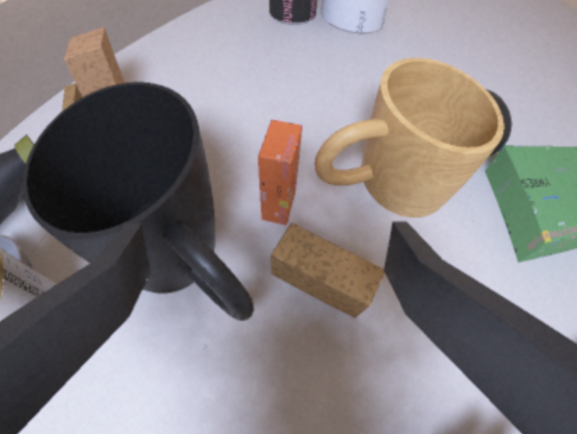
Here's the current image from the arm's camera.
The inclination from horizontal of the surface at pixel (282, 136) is 0°.
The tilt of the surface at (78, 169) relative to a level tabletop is 87°.
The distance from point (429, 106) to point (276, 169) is 13 cm.
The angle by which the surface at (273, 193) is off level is 90°.
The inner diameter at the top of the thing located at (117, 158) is 8 cm.
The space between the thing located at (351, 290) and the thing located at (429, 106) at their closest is 3 cm.
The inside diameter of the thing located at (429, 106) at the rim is 7 cm.
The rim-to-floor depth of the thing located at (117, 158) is 9 cm.
